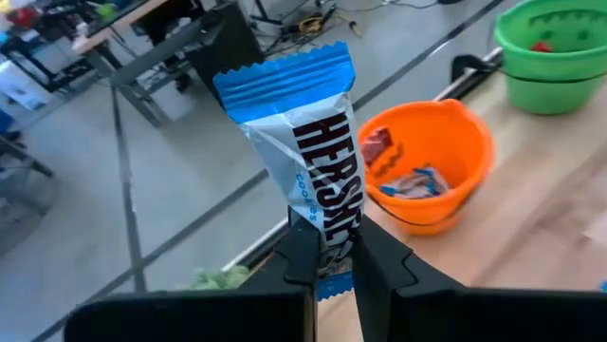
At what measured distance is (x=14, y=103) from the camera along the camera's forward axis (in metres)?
3.779

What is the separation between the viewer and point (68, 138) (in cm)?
335.7

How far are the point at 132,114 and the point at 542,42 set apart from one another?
11.240ft

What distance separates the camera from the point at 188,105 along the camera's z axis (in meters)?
2.796

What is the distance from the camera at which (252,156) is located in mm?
2044

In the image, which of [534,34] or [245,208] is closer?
[534,34]

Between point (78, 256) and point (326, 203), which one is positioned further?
point (78, 256)

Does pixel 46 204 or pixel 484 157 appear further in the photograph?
pixel 46 204

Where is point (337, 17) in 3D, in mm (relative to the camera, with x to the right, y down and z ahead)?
(285, -1440, 2820)

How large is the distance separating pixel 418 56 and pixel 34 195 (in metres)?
3.541

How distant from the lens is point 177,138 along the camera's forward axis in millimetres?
2536

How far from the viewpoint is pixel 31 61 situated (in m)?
3.675

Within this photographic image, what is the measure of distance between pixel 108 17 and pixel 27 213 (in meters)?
1.867

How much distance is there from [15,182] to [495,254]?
3520mm

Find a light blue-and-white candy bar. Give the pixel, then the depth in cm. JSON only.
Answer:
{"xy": [308, 142], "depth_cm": 8.0}

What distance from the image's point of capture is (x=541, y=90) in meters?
0.445

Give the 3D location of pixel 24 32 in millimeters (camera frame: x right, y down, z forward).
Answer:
(-3235, -1616, 3497)

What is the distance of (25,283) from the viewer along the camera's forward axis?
210.6cm
